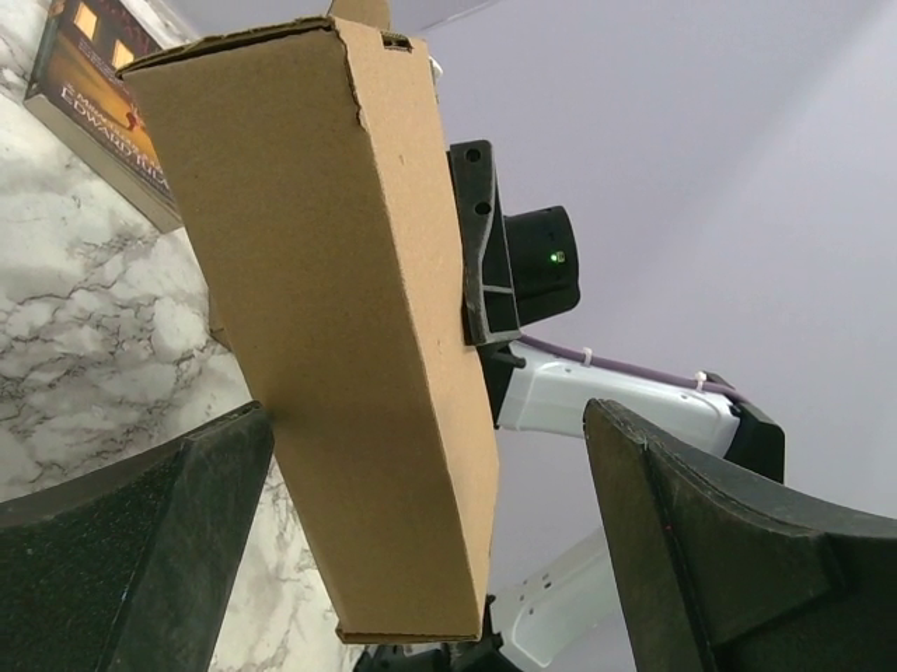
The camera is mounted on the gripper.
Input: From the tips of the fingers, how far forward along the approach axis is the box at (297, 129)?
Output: About 29 mm
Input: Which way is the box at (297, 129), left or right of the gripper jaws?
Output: Left
